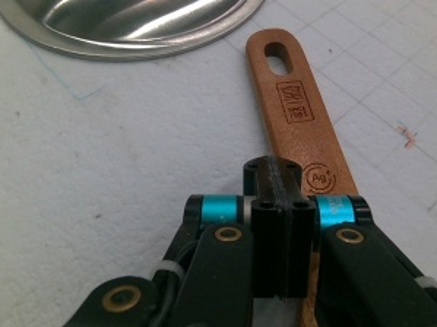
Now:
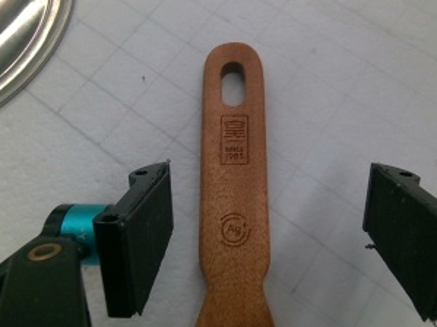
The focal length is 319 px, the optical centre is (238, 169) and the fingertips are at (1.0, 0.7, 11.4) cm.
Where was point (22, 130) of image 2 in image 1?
[218, 67]
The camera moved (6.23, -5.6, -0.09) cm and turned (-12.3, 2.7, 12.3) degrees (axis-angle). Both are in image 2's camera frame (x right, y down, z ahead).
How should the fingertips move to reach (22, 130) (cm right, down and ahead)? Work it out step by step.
Same point in image 1: (218, 67)
Lens distortion: small
Corrected for the turn = (218, 67) rotated by (12.3, -2.7, -12.3) degrees = (169, -6)
Shift in x = 169 − 22 = 147 px
Pixels from centre = 169 − 238 = -69 px
Depth = (focal length × move right − pixels from centre × move ahead) ÷ shift = (319 × 6.23 − (-69) × (-0.09)) ÷ 147 = (1987.37 − 6.21) ÷ 147 = 1981.16 ÷ 147 = 13.5 cm
Right of the camera ≈ -9.3 cm
Down from the camera ≈ -1.7 cm
From the fingertips = (right, down, depth) − fingertips = (-9.3, -1.7, 13.5) − (1.0, 0.7, 11.4) = (-10.3, -2.4, 2.1) cm
If I closed now, would that point be between the fingertips? no
